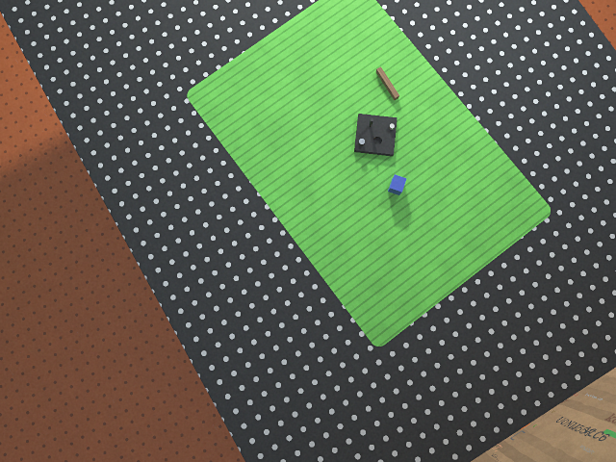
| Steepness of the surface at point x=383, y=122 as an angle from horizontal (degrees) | 1 |
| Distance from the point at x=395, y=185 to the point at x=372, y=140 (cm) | 11 |
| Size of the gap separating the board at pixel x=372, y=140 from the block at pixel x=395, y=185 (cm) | 5 |
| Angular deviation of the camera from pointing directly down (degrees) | 9 |
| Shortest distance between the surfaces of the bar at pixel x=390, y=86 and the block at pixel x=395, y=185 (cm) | 17 |
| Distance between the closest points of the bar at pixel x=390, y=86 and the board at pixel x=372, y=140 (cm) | 4 |
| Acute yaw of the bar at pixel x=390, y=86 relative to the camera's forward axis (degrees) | 29 |
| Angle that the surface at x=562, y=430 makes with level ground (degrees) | 90 |
